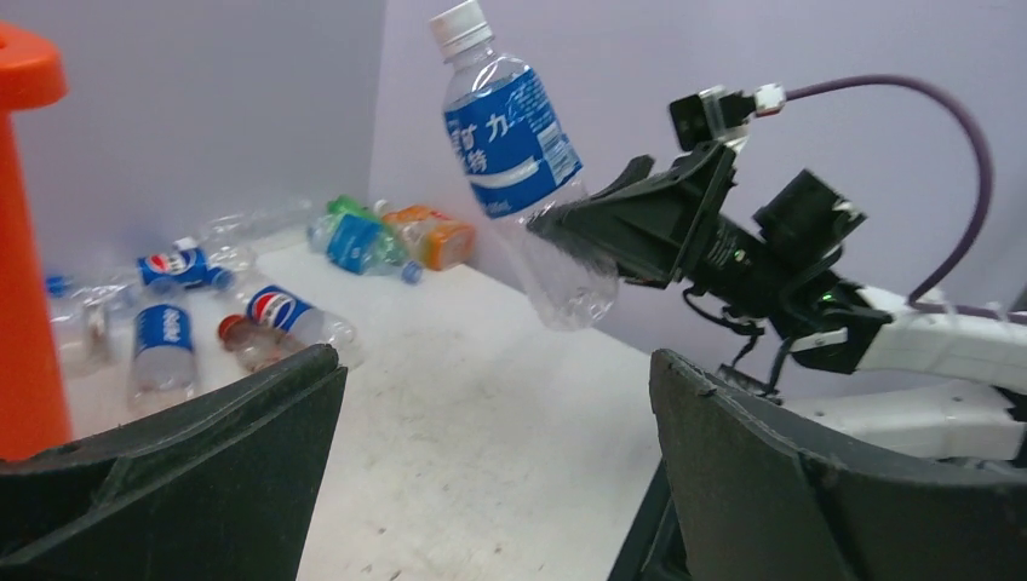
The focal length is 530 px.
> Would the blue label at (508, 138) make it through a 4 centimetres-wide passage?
No.
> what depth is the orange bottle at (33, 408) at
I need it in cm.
29.0 centimetres.
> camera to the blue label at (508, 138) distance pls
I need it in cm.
29.9 centimetres.
